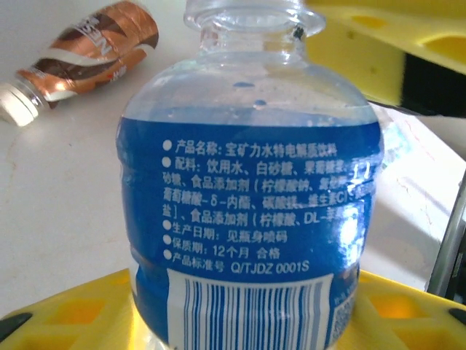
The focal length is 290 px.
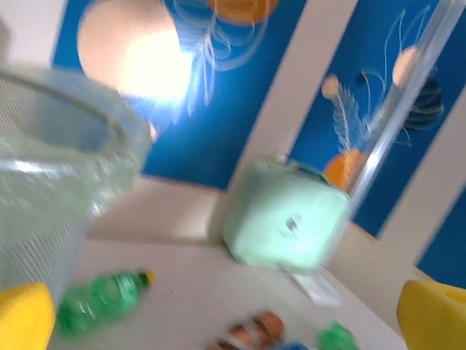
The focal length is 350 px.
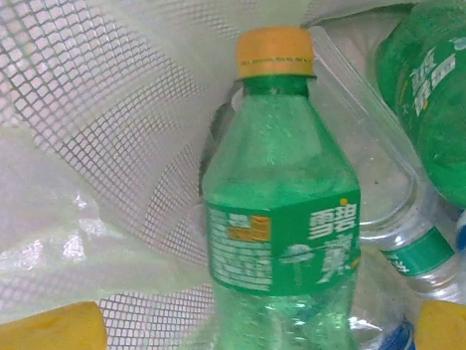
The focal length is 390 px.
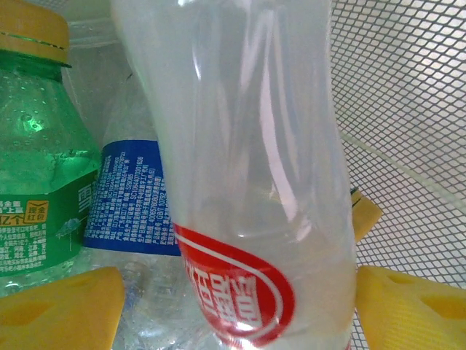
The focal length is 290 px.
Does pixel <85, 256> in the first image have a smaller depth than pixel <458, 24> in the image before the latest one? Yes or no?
No
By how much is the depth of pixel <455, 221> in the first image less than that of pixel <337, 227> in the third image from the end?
436 mm
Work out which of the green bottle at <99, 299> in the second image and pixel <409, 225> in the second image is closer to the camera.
The green bottle at <99, 299> in the second image
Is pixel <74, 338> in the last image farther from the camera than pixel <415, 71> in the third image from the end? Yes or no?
No
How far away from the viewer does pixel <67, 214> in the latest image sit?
Roughly 110 mm
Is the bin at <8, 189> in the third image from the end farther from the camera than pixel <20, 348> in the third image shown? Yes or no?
Yes
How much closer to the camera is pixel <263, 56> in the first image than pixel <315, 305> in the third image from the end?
651 mm
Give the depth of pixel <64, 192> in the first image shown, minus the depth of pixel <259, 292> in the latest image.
150 mm
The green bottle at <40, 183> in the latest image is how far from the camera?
Roughly 102 mm
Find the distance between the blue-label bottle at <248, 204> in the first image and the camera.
Roughly 56 mm
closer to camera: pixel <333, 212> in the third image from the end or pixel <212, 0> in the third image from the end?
Pixel <212, 0> in the third image from the end
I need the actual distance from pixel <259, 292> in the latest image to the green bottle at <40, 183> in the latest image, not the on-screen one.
Roughly 86 mm
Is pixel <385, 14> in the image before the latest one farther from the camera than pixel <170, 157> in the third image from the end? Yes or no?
No
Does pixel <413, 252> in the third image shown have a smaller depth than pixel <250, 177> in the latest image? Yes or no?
No
